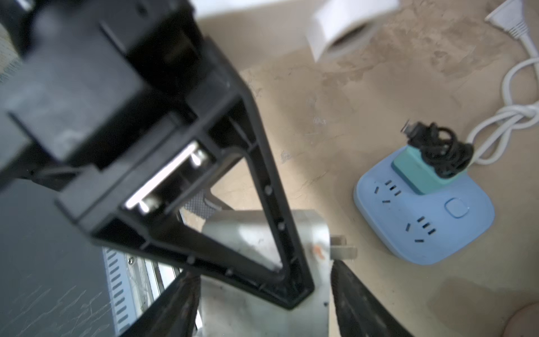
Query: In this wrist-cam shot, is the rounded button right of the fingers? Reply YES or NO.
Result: YES
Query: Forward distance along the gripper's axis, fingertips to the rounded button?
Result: 8.2 centimeters
